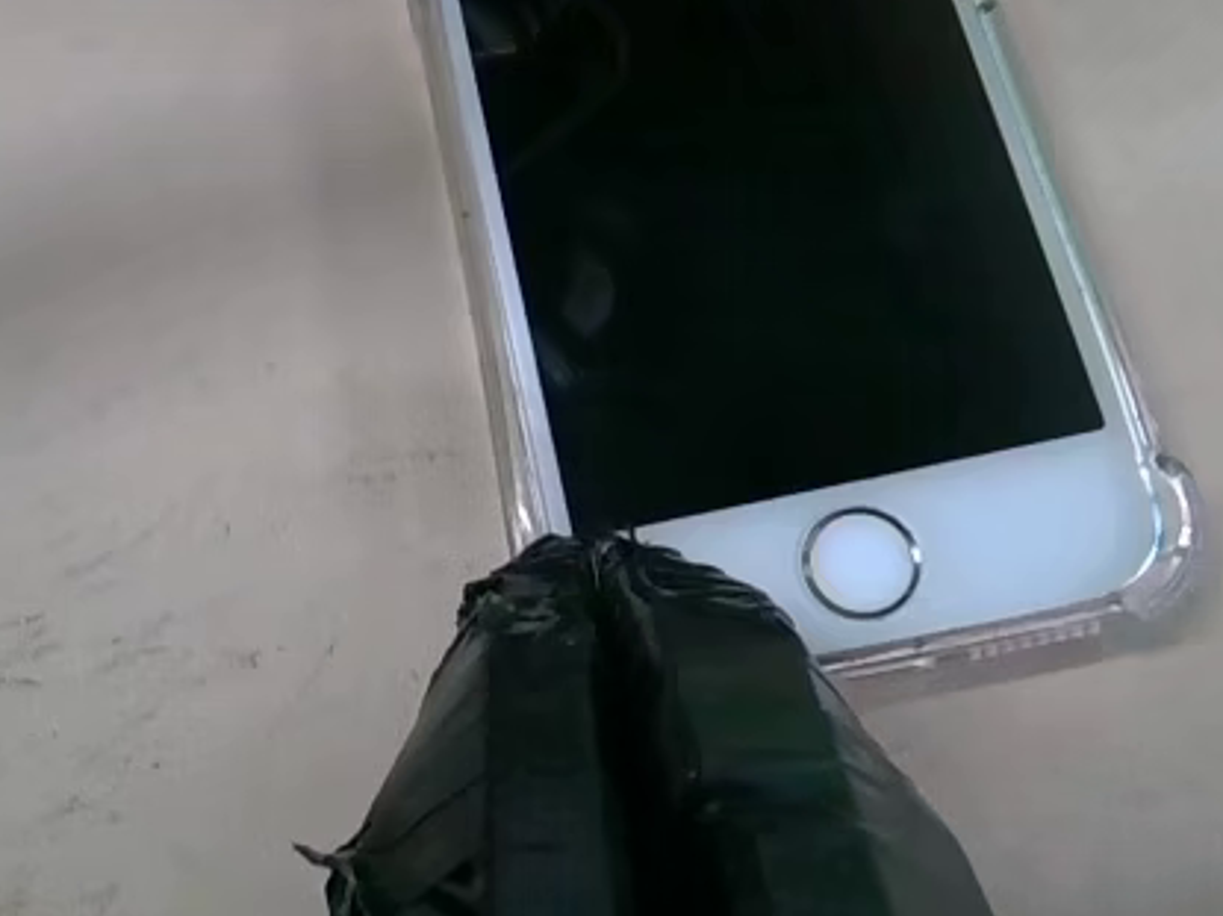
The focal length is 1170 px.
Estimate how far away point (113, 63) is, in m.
0.14
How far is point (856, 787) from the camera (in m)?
0.06
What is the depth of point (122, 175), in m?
0.14
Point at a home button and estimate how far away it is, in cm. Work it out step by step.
Location: (861, 564)
Endpoints: (803, 564), (917, 564)
Size in pixels = 917 - 803 = 114 px
Actual size ≈ 1.0 cm
Depth = focal length × actual size / size in pixels = 1170 × 1.0 / 114 = 10.3 cm
